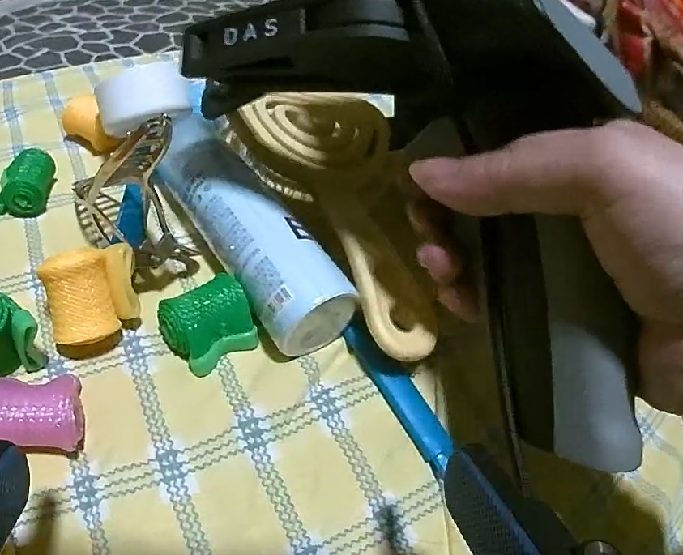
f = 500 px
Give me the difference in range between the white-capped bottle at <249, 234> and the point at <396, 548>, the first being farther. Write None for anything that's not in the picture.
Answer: Around 34 mm
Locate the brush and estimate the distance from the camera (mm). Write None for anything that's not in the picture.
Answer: <313, 137>, 229 mm
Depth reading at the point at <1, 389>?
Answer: Around 121 mm
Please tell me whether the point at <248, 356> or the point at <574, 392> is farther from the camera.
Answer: The point at <248, 356>
